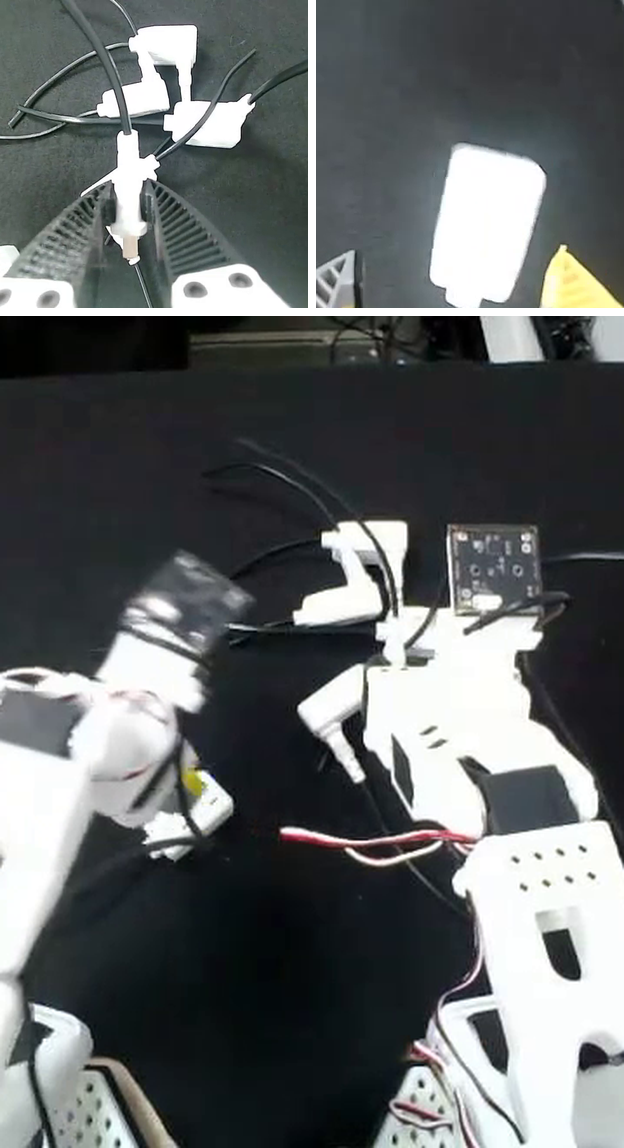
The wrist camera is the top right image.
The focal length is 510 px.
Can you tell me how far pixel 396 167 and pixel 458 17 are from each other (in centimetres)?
5.8

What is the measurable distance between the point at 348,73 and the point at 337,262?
0.091 m

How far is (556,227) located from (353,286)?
100 mm

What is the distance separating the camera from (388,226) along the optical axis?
0.627ft

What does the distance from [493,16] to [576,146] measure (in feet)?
0.179

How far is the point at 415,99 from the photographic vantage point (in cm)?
18.8

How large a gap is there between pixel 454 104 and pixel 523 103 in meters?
0.025

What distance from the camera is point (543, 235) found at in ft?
0.634

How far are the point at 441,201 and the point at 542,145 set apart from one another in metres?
0.042

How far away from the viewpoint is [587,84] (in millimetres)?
190

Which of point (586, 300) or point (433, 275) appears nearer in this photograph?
point (586, 300)

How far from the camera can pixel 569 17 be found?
187mm

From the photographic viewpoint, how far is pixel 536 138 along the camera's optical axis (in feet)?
0.625

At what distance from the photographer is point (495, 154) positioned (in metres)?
0.190

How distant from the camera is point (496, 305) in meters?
0.194

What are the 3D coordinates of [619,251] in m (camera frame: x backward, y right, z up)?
(-0.194, 0.054, -0.036)

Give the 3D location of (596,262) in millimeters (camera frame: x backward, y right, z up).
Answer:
(-194, 46, -40)

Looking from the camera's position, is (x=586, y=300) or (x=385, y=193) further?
(x=385, y=193)

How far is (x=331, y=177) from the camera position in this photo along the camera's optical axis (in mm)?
189

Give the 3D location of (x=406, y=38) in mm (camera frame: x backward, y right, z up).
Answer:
(-186, -23, 42)
